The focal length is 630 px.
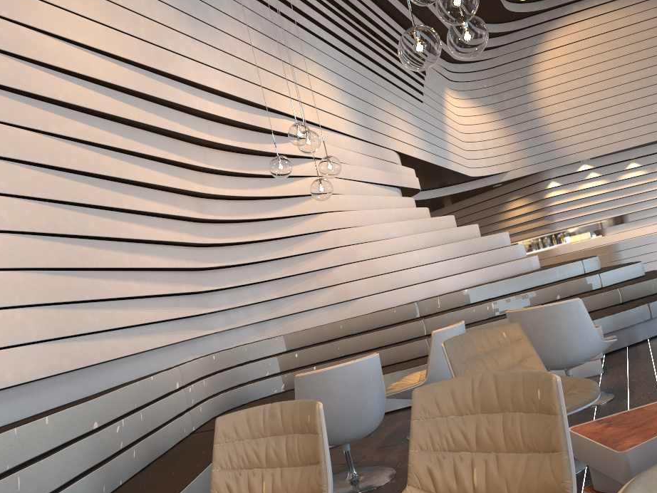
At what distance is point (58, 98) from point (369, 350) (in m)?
3.73

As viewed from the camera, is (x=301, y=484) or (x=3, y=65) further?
(x=3, y=65)

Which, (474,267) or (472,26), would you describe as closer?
(472,26)

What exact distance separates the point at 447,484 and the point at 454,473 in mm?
44

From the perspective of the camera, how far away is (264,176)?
574 cm

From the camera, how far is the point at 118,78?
396cm

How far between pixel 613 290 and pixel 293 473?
5.25 metres

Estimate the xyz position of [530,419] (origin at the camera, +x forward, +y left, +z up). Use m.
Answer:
(1.95, -0.64, -0.55)

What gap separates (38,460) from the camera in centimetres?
276

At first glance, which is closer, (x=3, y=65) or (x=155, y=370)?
(x=3, y=65)

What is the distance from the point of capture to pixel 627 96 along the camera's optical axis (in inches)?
511

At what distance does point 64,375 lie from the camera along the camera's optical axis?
340cm

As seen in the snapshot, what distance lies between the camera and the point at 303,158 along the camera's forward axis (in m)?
6.24

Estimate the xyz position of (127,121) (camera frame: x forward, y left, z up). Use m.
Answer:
(4.08, 1.27, 0.79)

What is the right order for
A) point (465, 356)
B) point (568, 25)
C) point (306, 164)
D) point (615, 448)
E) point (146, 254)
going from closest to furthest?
point (615, 448) → point (465, 356) → point (146, 254) → point (306, 164) → point (568, 25)

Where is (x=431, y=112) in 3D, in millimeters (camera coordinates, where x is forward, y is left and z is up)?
(11062, -1758, 2276)

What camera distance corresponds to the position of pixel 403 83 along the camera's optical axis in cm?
986

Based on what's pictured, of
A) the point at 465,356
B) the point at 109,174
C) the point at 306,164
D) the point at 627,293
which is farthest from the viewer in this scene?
the point at 627,293

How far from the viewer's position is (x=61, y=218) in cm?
340

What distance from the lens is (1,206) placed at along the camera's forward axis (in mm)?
2986

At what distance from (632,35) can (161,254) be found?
39.2 ft

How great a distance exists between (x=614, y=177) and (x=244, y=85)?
1070 centimetres

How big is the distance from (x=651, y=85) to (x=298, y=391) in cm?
1210
